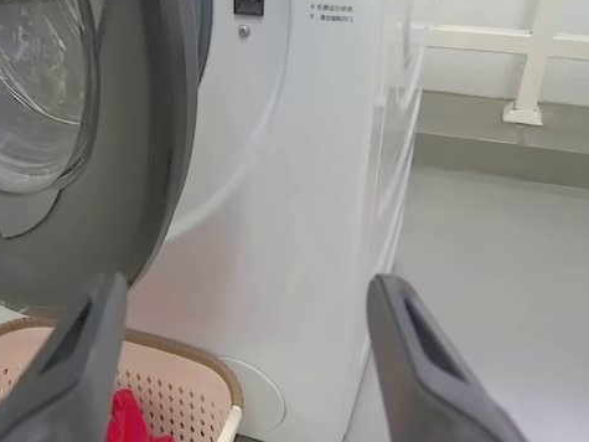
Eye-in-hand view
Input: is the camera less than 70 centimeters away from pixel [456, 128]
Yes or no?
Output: No
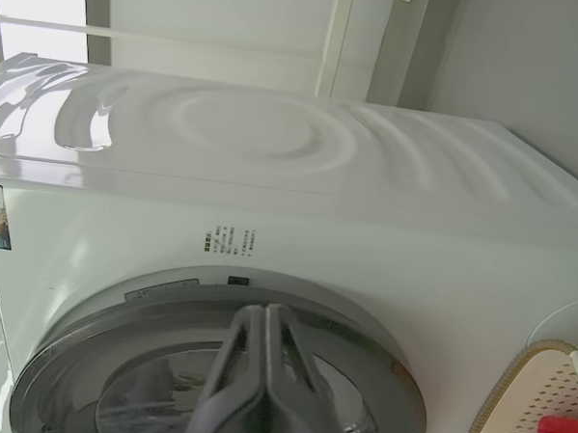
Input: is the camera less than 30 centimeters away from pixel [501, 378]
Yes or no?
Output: No
